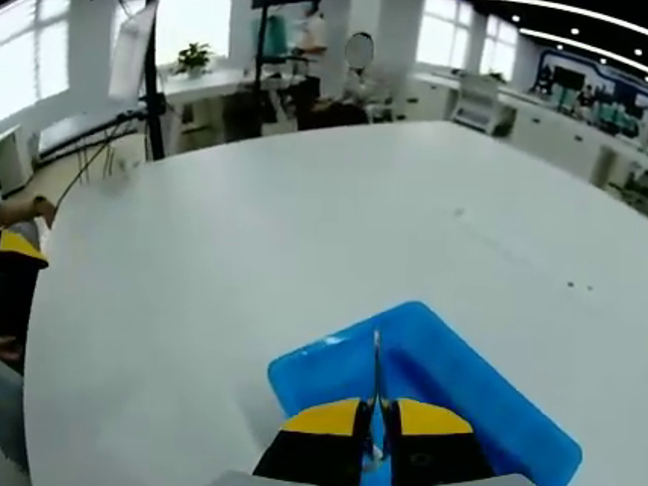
Input: Say the depth of the spot at (155, 345).
A) 24.3 cm B) 35.3 cm
Output: A) 24.3 cm
Input: Seen from the camera, which is farther off, the spot at (247, 241) or the spot at (518, 373)?
A) the spot at (247, 241) B) the spot at (518, 373)
Output: A) the spot at (247, 241)
Input: Which is nearer in depth, the spot at (311, 218) or the spot at (267, 405)?
A) the spot at (267, 405) B) the spot at (311, 218)
Output: A) the spot at (267, 405)
Input: Depth to the spot at (173, 102), please.
A) 312.2 cm B) 575.8 cm C) 169.3 cm
Output: C) 169.3 cm
